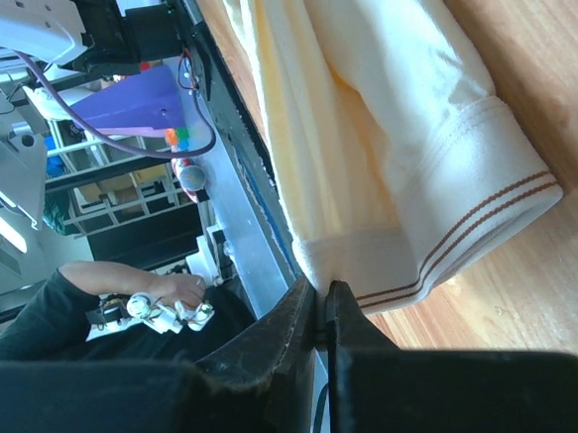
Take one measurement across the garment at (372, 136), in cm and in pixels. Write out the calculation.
Real size ≈ 7.1 cm
Edges: (273, 164), (500, 101)
Size in the image = sqrt((500 - 273)^2 + (164 - 101)^2) = 236 px
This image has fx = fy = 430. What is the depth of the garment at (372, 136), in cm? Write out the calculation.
Depth = focal length * real size / size in the image = 430 * 7.1 / 236 = 12.9 cm
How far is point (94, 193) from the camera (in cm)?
430.8
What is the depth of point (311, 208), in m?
0.133
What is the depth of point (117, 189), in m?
4.393
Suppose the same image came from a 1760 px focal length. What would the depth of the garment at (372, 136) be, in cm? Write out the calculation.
Depth = focal length * real size / size in the image = 1760 * 7.1 / 236 = 52.9 cm
